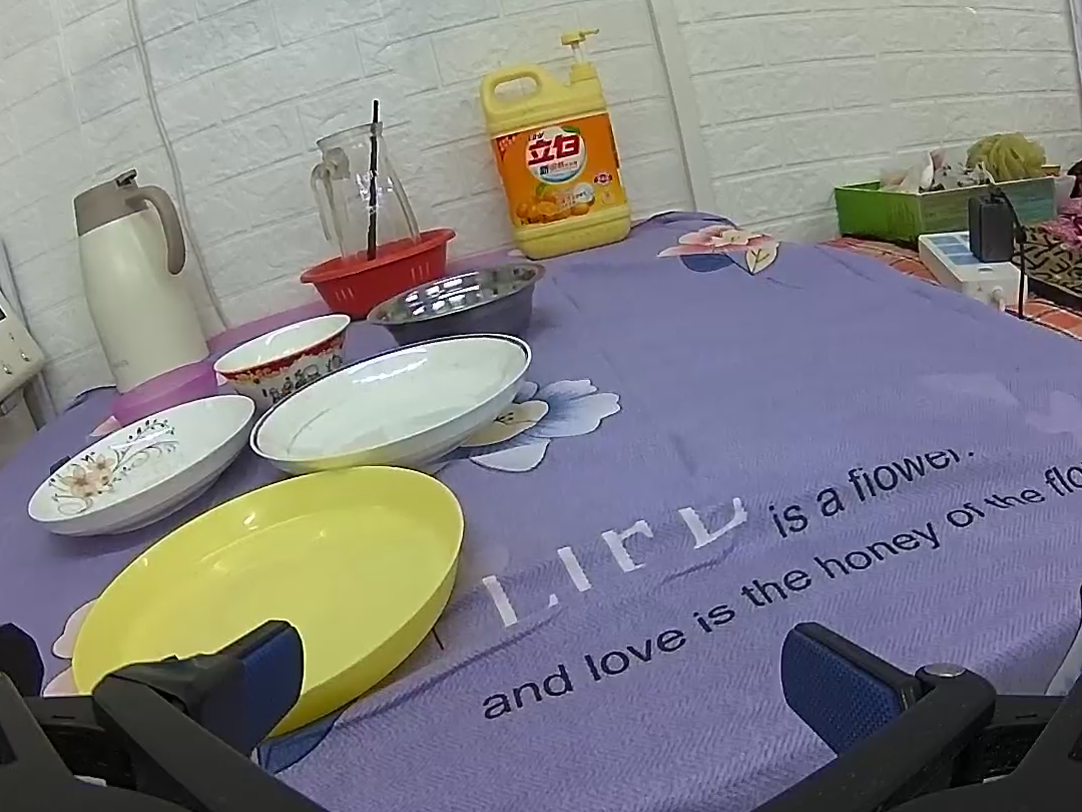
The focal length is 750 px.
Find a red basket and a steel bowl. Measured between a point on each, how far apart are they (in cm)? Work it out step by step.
Red basket: at (355, 284), depth ~ 75.7 cm
Steel bowl: at (488, 315), depth ~ 52.6 cm
Offset across the image ~ 17.7 cm
Depth offset = 75.7 - 52.6 = 23.1 cm
Distance = sqrt(offset across the image**2 + depth offset**2) = sqrt(17.7**2 + 23.1**2) = 29.1 cm
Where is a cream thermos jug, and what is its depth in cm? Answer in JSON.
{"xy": [132, 239], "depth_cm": 74.9}
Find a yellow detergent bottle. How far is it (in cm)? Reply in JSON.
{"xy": [555, 152], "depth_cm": 80.8}
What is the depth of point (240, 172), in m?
0.856
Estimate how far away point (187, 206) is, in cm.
85.6
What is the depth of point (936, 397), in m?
0.317
